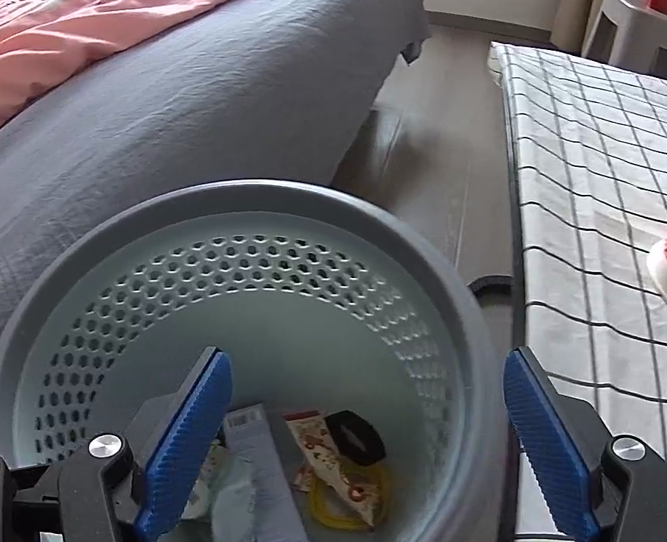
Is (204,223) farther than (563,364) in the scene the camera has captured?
Yes

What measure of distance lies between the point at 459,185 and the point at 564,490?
1018 mm

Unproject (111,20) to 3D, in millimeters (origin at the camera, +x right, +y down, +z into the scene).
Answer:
(-253, -272, 403)

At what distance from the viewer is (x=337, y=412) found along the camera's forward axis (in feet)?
1.319

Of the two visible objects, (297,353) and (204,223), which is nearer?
(204,223)

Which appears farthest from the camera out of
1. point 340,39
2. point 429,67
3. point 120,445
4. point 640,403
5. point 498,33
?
point 498,33

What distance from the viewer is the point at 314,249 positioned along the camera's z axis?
0.964 feet

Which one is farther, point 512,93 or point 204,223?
point 512,93

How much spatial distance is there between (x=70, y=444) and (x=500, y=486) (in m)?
0.246

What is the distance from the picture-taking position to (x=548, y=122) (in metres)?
0.346

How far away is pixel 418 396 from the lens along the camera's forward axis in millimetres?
275

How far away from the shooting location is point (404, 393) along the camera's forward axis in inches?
11.54

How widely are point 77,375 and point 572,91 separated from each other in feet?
1.721

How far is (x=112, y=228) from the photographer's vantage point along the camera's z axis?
0.261m

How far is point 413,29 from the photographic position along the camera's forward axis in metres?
1.028

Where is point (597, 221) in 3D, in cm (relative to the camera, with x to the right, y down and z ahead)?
(17.9, -3.2, 27.0)

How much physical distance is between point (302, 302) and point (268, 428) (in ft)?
0.487

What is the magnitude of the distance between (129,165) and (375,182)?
2.542ft

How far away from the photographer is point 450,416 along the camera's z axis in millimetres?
213

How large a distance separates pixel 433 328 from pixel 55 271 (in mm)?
222

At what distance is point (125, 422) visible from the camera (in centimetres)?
30.0

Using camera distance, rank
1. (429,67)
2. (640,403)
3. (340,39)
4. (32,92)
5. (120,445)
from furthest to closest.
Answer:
(429,67) → (340,39) → (32,92) → (640,403) → (120,445)

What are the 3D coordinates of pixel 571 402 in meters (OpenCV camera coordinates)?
(0.052, 0.030, 0.087)
